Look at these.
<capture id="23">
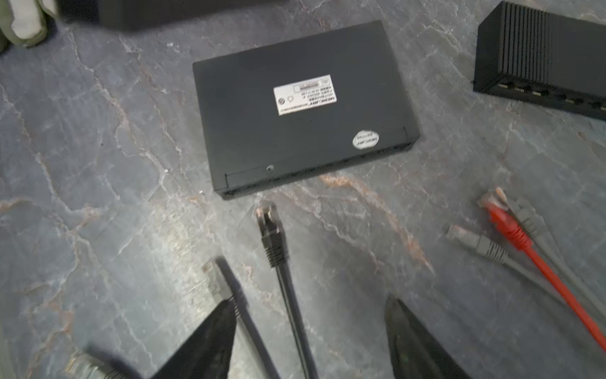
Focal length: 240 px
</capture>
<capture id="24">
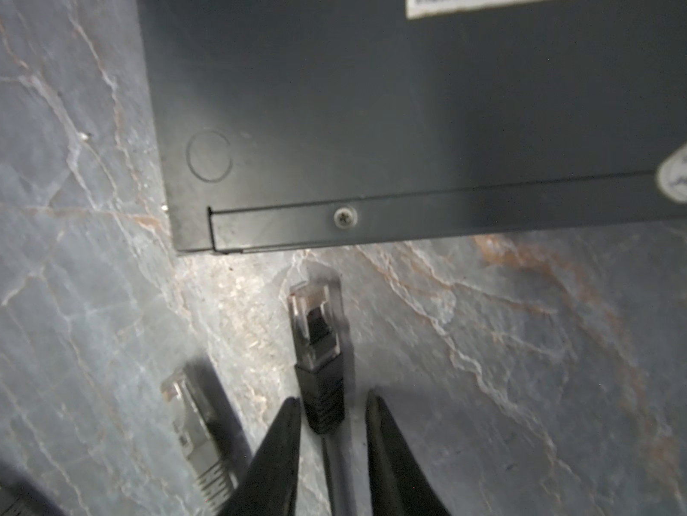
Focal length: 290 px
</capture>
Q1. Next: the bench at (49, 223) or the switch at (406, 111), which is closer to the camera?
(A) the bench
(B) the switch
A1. B

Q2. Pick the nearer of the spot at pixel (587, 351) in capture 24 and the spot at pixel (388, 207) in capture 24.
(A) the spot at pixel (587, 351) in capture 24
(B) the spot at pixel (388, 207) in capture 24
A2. B

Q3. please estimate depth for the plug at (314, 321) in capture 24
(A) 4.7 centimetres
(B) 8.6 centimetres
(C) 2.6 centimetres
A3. B

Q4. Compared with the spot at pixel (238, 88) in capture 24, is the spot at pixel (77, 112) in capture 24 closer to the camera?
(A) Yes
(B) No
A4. B

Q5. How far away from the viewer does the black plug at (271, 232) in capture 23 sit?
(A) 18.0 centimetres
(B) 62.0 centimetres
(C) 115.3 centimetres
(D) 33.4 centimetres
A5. A

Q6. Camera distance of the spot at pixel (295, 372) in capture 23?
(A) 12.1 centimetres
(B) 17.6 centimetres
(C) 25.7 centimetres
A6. B

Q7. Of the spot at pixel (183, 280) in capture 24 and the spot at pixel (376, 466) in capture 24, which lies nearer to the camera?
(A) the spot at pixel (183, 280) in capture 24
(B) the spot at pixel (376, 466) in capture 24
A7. B

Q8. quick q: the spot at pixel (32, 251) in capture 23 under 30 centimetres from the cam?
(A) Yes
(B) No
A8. A

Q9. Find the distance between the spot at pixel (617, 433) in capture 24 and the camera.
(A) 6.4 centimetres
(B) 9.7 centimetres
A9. B

